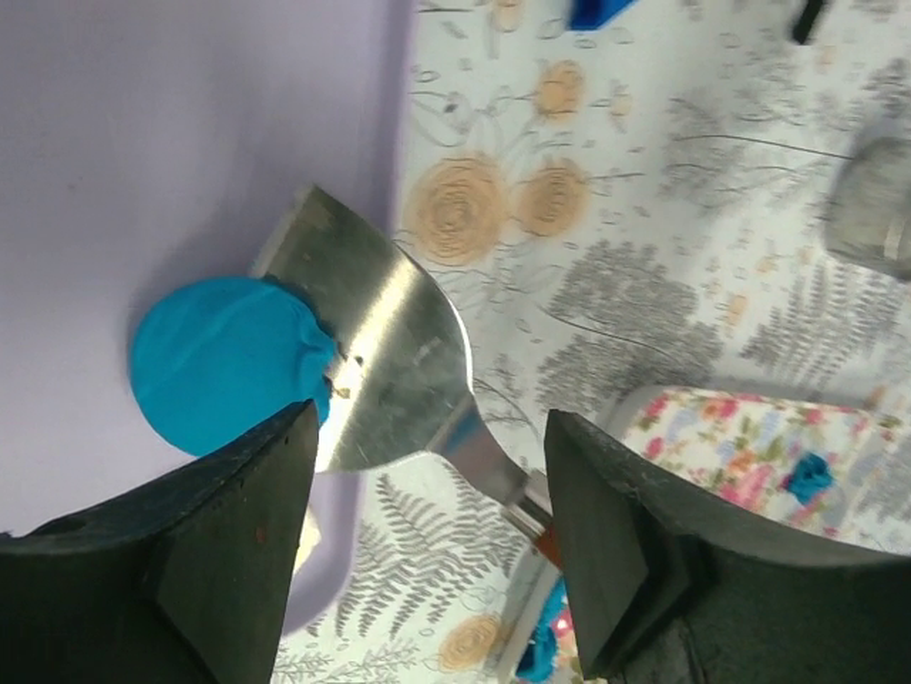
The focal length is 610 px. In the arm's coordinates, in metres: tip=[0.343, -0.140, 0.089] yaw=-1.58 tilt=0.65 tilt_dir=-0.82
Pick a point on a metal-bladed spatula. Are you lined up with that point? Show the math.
Metal-bladed spatula: pixel (403, 406)
Spot straight below the gripper: (372, 367)
Offset right in the image ≈ 0.008 m
Offset up in the image ≈ -0.015 m
Image right, in the arm's axes = (cos(yaw), sin(yaw)) = (cos(-1.58), sin(-1.58)) = (-0.009, -1.000)
Image up, in the arm's axes = (-sin(yaw), cos(yaw)) = (1.000, -0.009)
Move = offset right × image right + offset up × image up = 0.008 × (-0.009, -1.000) + (-0.015) × (1.000, -0.009) = (-0.015, -0.008) m
Target = tip + move = (0.343, -0.140) + (-0.015, -0.008) = (0.328, -0.148) m
Length of the move = √((-0.015)² + (-0.008)²) = 0.017 m
Lined up (within 0.02 m)? 0.017 < 0.02, so yes
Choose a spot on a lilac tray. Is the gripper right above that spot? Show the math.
Lilac tray: pixel (323, 576)
Spot straight below the gripper: (372, 367)
Offset right in the image ≈ -0.010 m
Offset up in the image ≈ -0.115 m
Image right, in the arm's axes = (cos(yaw), sin(yaw)) = (cos(-1.58), sin(-1.58)) = (-0.009, -1.000)
Image up, in the arm's axes = (-sin(yaw), cos(yaw)) = (1.000, -0.009)
Move = offset right × image right + offset up × image up = -0.010 × (-0.009, -1.000) + (-0.115) × (1.000, -0.009) = (-0.115, 0.011) m
Target = tip + move = (0.343, -0.140) + (-0.115, 0.011) = (0.228, -0.129) m
Length of the move = √((-0.115)² + 0.011²) = 0.116 m
Lined up (within 0.02 m)? 0.116 ≥ 0.02, so no
